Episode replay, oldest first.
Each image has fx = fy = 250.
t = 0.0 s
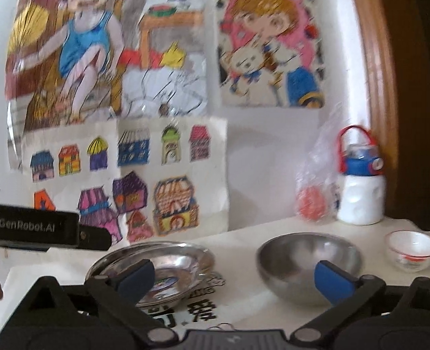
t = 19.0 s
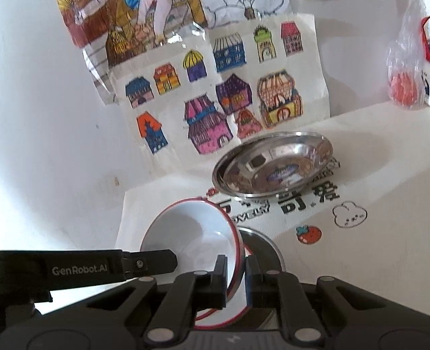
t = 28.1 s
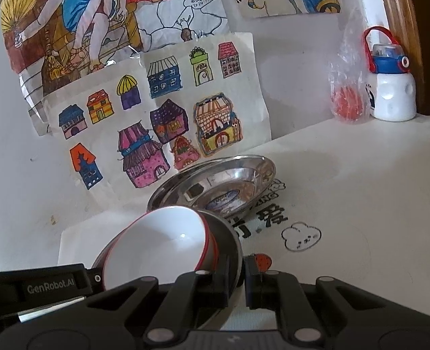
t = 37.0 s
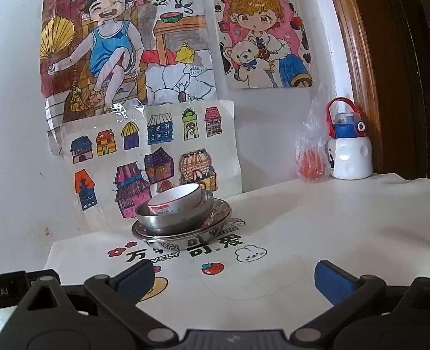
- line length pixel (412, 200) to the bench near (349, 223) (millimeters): 154
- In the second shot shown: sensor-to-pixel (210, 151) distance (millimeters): 490
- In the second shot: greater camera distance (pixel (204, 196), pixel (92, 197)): pixel (92, 197)
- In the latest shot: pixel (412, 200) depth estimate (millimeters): 346
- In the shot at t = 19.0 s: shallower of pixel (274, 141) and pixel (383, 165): pixel (383, 165)
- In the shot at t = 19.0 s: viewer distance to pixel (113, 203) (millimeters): 528
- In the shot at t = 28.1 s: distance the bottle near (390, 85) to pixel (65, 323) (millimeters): 539
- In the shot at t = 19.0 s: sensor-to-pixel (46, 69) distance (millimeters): 367
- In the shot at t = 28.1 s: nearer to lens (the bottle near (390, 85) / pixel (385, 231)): pixel (385, 231)
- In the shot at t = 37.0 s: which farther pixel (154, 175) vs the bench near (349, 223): pixel (154, 175)
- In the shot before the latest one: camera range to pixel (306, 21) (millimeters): 421
